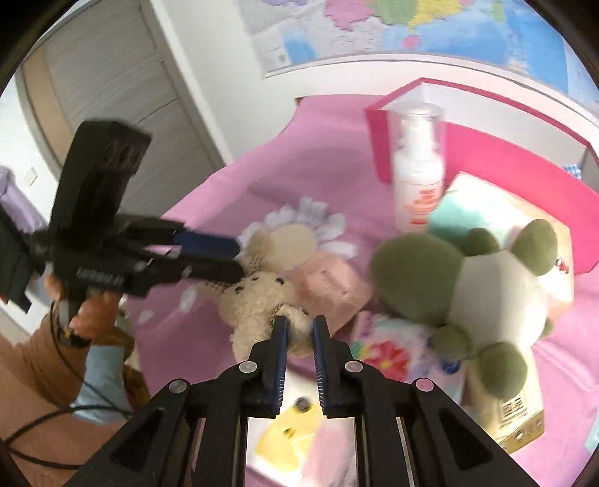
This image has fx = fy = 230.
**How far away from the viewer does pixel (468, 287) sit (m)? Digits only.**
0.091

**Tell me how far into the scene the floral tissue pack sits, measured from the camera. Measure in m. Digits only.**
0.117

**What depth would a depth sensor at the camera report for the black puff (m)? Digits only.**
Not in this picture

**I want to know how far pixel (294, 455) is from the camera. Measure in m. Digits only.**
0.101

